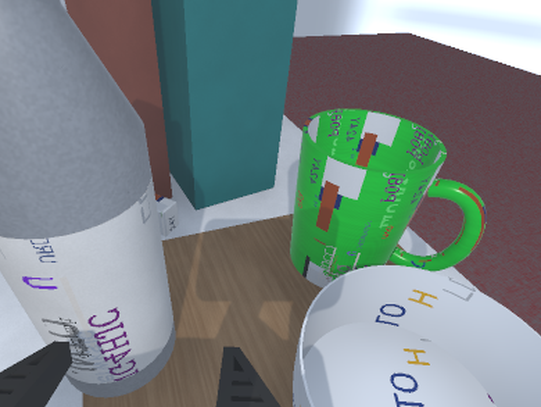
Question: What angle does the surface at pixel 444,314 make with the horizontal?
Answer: 86°.

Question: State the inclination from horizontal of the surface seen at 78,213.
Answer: 90°.

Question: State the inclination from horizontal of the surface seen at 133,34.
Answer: 89°.

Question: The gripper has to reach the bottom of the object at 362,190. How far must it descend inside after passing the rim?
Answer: 8.5 cm.

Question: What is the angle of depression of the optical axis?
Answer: 37°.

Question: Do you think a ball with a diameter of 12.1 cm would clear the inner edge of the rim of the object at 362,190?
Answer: No.

